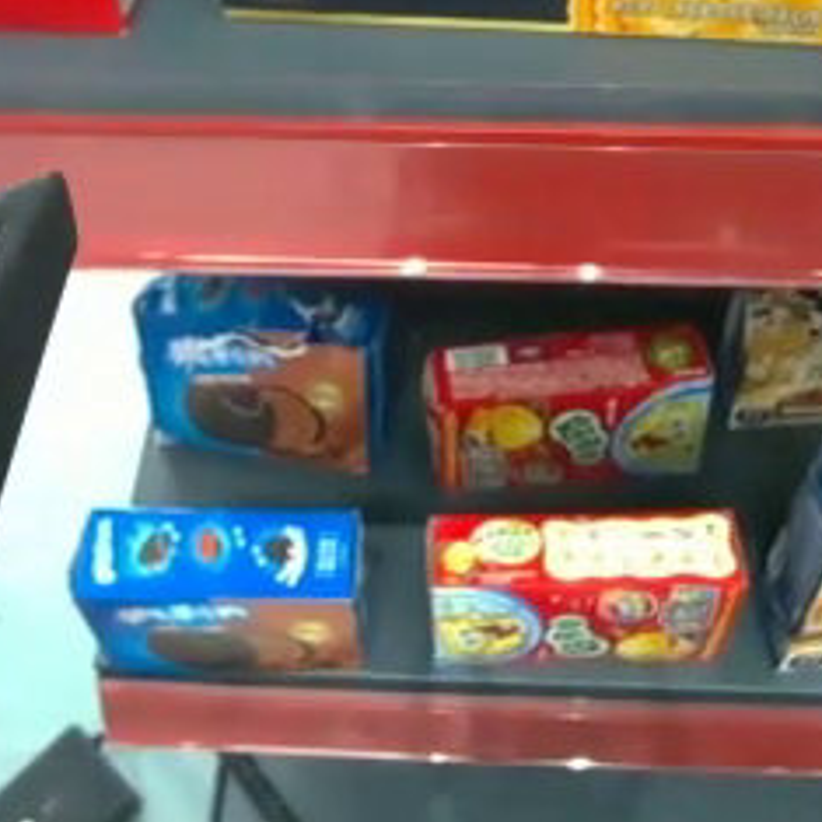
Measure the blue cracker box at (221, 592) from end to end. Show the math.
Physical size: about 12.8 cm
Edges: (75, 592), (358, 592)
Size in pixels = 358 - 75 = 283 px
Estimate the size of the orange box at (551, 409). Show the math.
Physical size: about 14.2 cm
Edges: (429, 419), (712, 396)
Size in pixels = sqrt((712 - 429)^2 + (419 - 396)^2) = 284 px
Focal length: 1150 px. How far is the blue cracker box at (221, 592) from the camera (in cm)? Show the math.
Depth = focal length * physical size / size in pixels = 1150 * 12.8 / 283 = 52.0 cm
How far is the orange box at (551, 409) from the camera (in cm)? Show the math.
Depth = focal length * physical size / size in pixels = 1150 * 14.2 / 284 = 57.5 cm
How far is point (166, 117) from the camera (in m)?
0.291
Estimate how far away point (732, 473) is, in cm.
62.3
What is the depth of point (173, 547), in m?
0.528
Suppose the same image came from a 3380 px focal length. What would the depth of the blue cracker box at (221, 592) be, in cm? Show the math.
Depth = focal length * physical size / size in pixels = 3380 * 12.8 / 283 = 152.9 cm
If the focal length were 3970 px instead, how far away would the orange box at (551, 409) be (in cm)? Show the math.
Depth = focal length * physical size / size in pixels = 3970 * 14.2 / 284 = 198.5 cm
